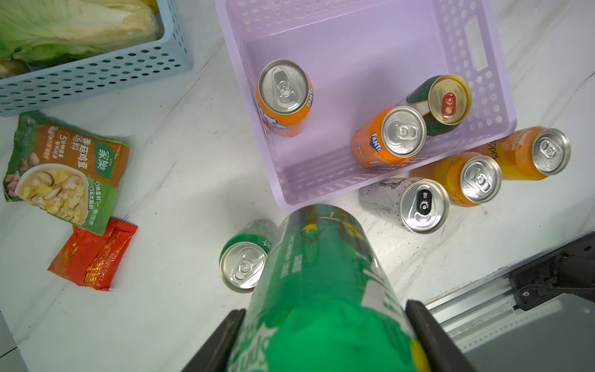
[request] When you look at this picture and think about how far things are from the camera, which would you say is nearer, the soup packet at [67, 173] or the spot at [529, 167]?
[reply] spot at [529, 167]
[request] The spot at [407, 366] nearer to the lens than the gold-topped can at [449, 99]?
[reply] Yes
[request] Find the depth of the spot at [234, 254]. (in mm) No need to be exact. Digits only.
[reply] 248
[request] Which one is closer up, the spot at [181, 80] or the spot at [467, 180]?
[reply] spot at [467, 180]
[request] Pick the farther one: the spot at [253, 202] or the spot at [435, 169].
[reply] spot at [253, 202]
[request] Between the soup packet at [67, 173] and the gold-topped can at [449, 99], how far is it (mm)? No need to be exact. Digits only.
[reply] 498
